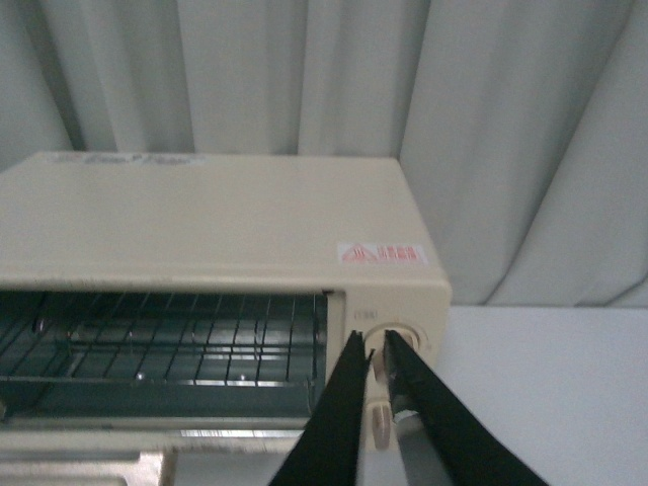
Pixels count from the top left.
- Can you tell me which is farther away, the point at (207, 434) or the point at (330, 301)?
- The point at (330, 301)
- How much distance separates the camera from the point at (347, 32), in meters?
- 0.336 m
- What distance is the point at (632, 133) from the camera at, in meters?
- 0.366 m
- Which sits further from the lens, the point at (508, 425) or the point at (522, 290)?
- The point at (522, 290)
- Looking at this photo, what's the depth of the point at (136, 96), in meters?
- 0.364 m
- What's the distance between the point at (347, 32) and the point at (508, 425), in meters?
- 0.397 m
